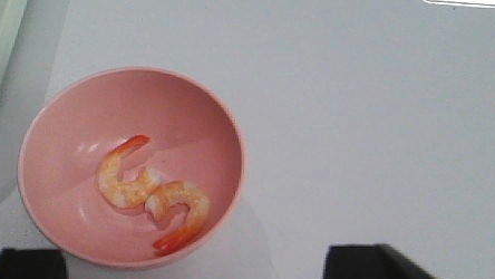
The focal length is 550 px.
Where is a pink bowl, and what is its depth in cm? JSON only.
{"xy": [118, 104], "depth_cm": 37.3}
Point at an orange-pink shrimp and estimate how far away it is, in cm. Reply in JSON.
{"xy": [176, 193], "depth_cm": 36.6}
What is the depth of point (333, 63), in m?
0.45
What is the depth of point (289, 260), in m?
0.36
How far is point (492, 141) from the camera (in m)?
0.41
